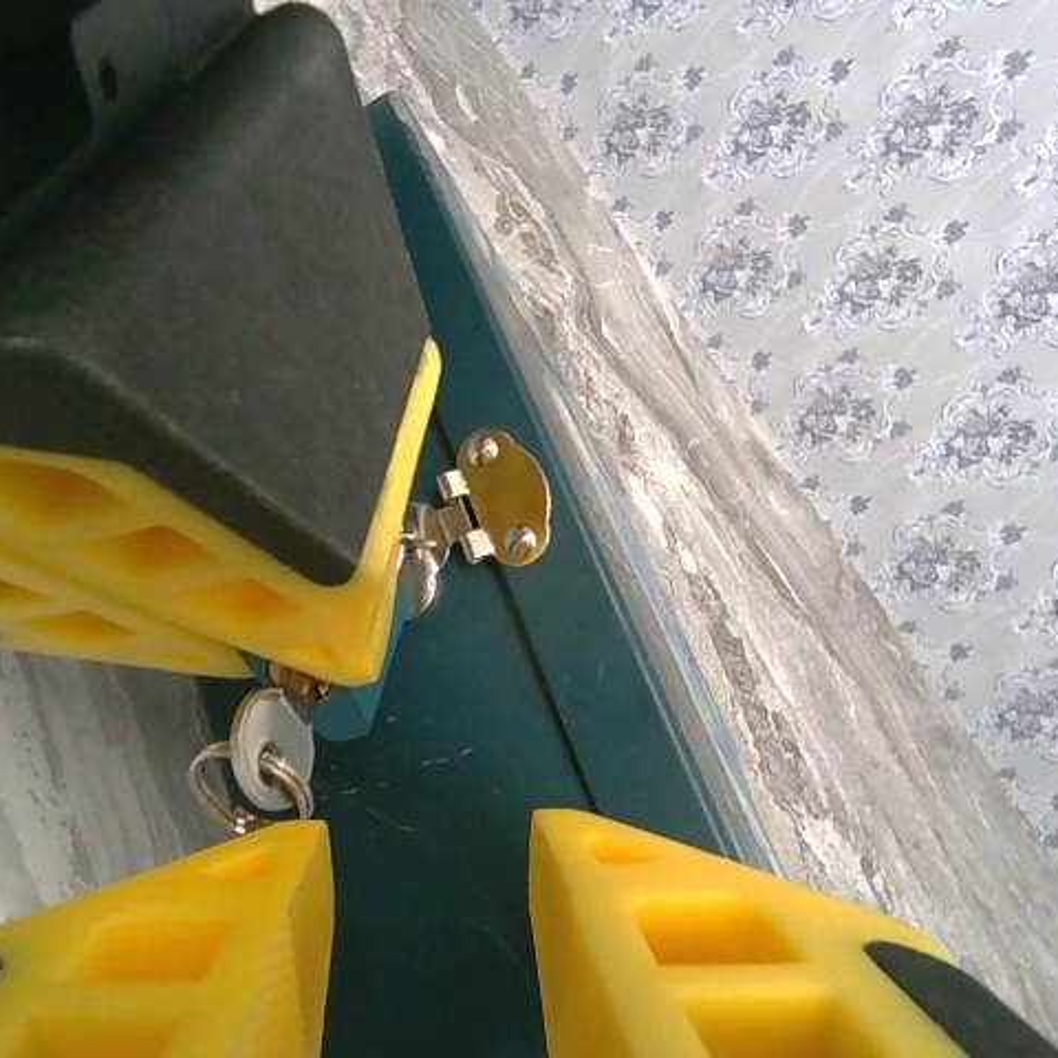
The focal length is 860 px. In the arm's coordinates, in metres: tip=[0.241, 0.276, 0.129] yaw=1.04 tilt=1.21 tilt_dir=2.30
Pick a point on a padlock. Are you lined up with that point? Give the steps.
Padlock: pixel (355, 708)
Going straight down, the gripper lands at: (64, 1005)
Gap right in the picture ≈ -0.004 m
Gap up in the picture ≈ 0.019 m
Picture right, in the arm's axes = (cos(yaw), sin(yaw)) = (cos(1.04), sin(1.04)) = (0.506, 0.862)
Picture up, in the arm's axes = (-sin(yaw), cos(yaw)) = (-0.862, 0.506)
Move = gap right × picture right + gap up × picture up = -0.004 × (0.506, 0.862) + 0.019 × (-0.862, 0.506) = (-0.018, 0.006) m
New position = tip + move = (0.241, 0.276) + (-0.018, 0.006) = (0.223, 0.282) m
Distance to move = √((-0.018)² + 0.006²) = 0.019 m
Lined up (within 0.02 m)? 0.019 < 0.02, so yes
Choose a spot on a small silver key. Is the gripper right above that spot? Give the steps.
Small silver key: pixel (276, 728)
Going straight down, the gripper lands at: (64, 1005)
Gap right in the picture ≈ -0.014 m (measured parallel to the ground, though from here the point appears right of the landing spot)
Gap up in the picture ≈ 0.015 m
Picture right, in the arm's axes = (cos(yaw), sin(yaw)) = (cos(1.04), sin(1.04)) = (0.506, 0.862)
Picture up, in the arm's axes = (-sin(yaw), cos(yaw)) = (-0.862, 0.506)
Move = gap right × picture right + gap up × picture up = -0.014 × (0.506, 0.862) + 0.015 × (-0.862, 0.506) = (-0.020, -0.004) m
New position = tip + move = (0.241, 0.276) + (-0.020, -0.004) = (0.221, 0.272) m
Distance to move = √((-0.020)² + (-0.004)²) = 0.02040 m
Lined up (within 0.02 m)? 0.02040 ≥ 0.02, so no
